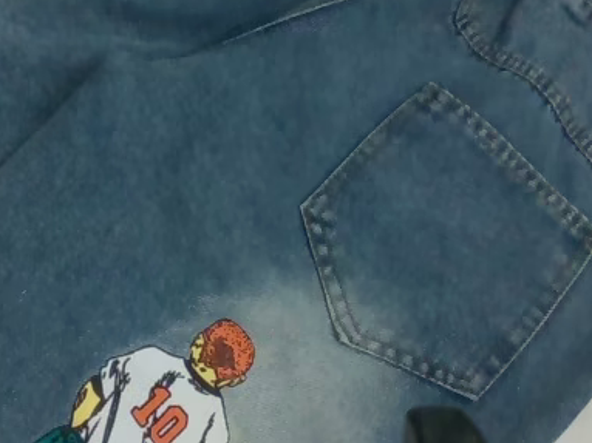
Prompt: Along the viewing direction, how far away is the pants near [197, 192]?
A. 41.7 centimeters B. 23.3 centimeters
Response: A

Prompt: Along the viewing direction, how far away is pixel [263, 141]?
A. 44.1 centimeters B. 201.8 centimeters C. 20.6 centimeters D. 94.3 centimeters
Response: A

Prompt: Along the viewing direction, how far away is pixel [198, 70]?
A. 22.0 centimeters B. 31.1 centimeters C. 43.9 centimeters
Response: C

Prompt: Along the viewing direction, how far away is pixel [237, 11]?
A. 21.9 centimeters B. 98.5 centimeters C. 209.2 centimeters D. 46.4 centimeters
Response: D

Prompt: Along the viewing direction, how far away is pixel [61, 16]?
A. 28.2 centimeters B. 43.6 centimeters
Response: B

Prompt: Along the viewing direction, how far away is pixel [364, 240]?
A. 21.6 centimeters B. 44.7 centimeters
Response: B

